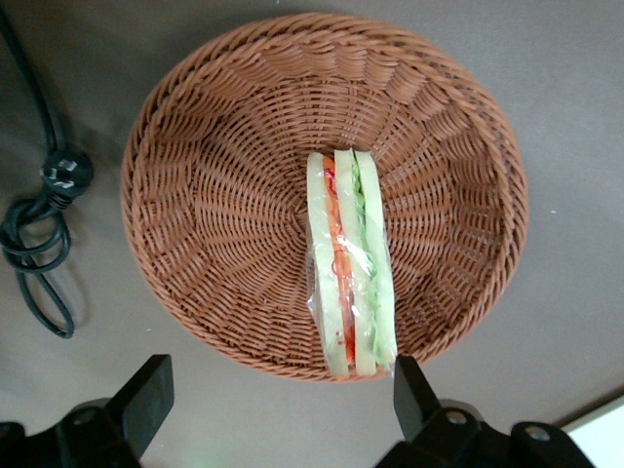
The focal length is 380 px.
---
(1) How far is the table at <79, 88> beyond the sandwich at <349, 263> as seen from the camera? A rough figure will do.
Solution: About 5 cm
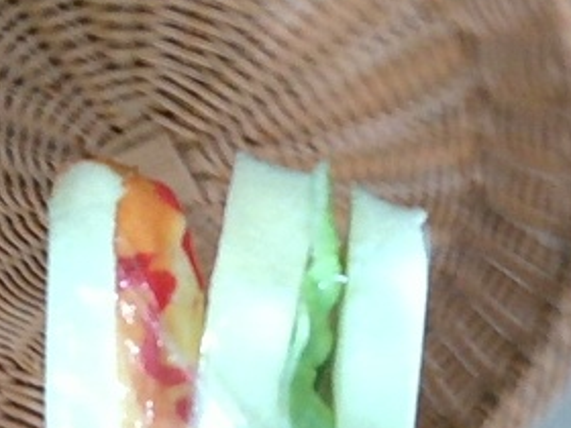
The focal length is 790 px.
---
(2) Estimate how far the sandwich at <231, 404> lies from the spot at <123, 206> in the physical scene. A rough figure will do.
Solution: About 3 cm
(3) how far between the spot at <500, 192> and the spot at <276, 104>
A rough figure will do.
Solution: About 8 cm
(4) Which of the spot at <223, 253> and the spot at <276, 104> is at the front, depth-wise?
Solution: The spot at <223, 253>
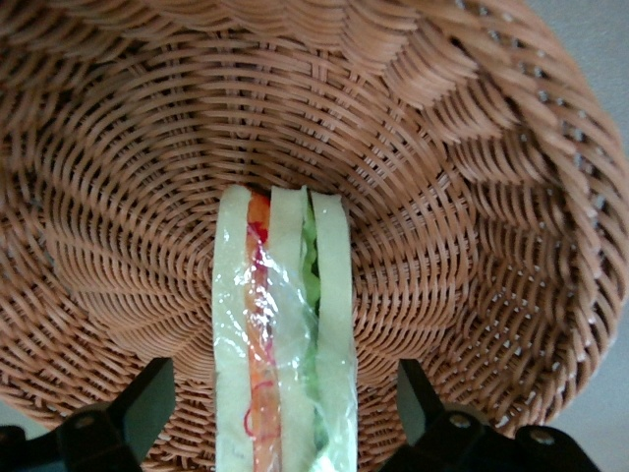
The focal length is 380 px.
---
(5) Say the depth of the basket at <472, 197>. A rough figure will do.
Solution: About 16 cm
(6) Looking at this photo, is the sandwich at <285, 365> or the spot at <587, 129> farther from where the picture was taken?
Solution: The sandwich at <285, 365>
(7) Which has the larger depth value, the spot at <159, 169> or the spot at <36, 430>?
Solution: The spot at <36, 430>
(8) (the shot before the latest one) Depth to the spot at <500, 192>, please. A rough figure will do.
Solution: About 25 cm
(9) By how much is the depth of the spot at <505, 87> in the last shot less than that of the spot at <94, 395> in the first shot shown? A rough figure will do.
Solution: 38 cm
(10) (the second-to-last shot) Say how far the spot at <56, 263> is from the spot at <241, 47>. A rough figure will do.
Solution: About 15 cm
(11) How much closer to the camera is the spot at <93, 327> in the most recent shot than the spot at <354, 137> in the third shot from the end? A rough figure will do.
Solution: 5 cm
